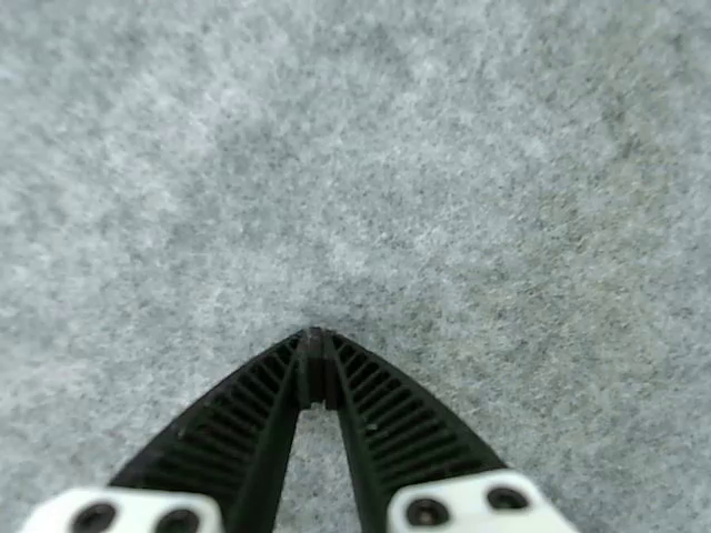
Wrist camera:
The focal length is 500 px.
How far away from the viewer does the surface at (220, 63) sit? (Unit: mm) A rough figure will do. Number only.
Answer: 100
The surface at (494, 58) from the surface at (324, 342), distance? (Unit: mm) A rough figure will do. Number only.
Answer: 71
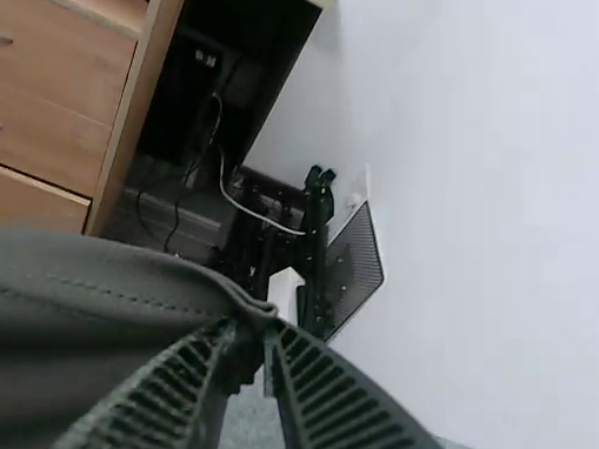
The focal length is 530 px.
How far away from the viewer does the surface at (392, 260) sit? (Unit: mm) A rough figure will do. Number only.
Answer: 879
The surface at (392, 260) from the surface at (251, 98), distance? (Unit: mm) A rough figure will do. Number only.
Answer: 575
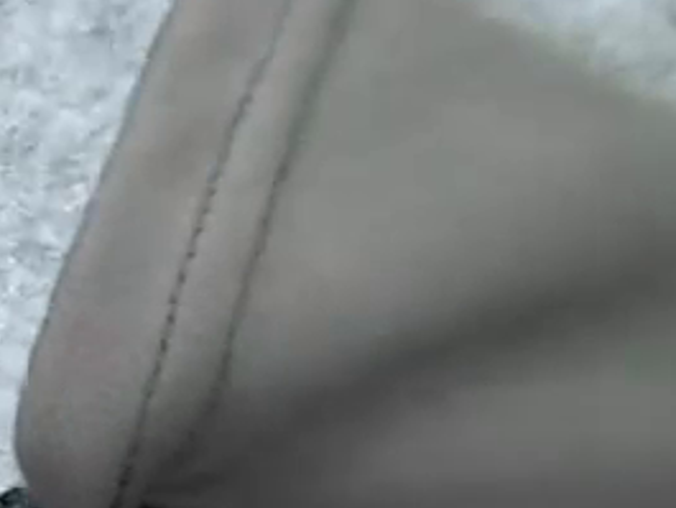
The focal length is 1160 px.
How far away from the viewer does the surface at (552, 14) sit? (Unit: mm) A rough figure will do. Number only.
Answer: 154
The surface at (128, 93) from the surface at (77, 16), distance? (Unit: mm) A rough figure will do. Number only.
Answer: 11
